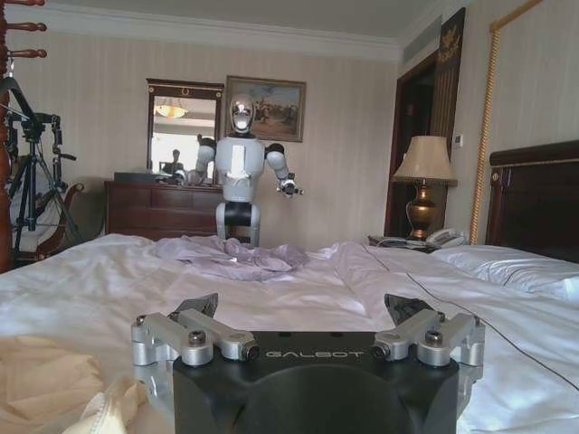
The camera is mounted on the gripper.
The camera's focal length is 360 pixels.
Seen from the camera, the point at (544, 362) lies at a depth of 0.6 meters.
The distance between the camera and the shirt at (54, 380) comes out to 0.5 meters.
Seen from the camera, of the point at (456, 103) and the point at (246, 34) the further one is the point at (246, 34).
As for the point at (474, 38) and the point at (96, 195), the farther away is the point at (96, 195).
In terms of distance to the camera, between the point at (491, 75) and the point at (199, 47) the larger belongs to the point at (199, 47).
